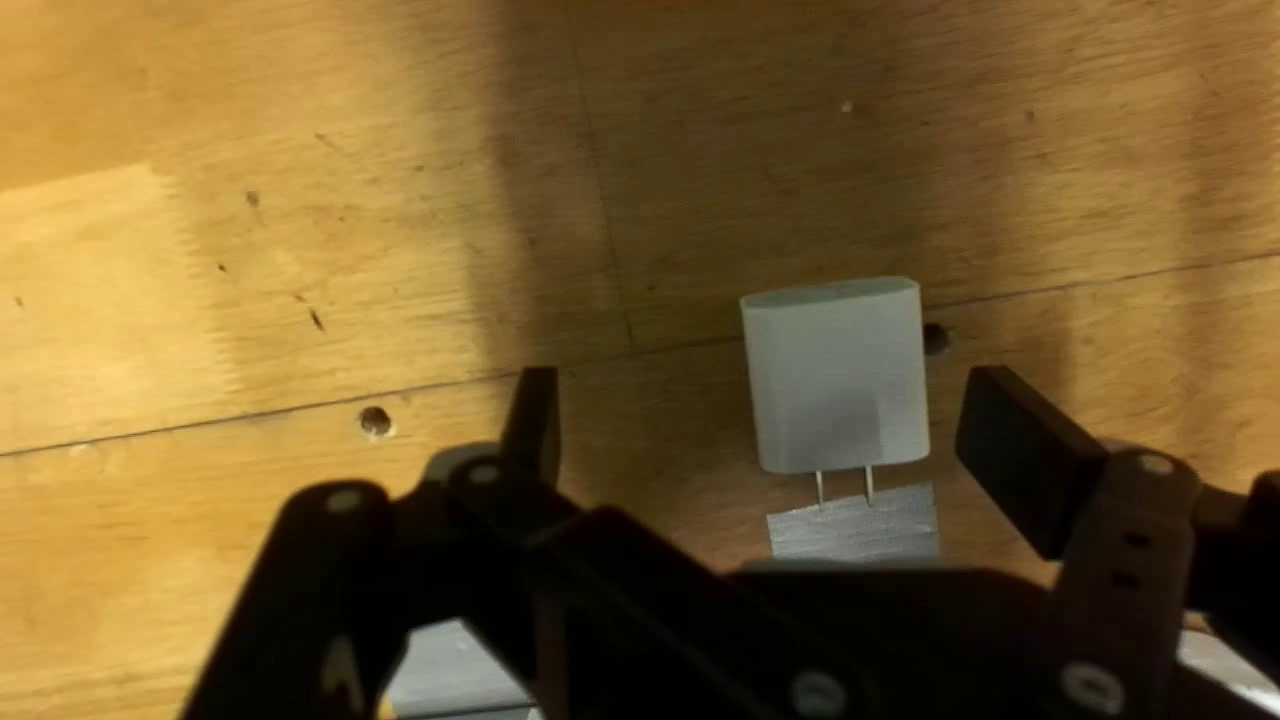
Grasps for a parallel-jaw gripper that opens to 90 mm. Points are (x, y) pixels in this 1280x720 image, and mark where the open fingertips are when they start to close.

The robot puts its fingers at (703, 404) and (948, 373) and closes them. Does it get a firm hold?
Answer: Yes

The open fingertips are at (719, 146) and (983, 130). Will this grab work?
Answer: No

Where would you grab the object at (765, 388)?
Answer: [[703, 372], [942, 340]]

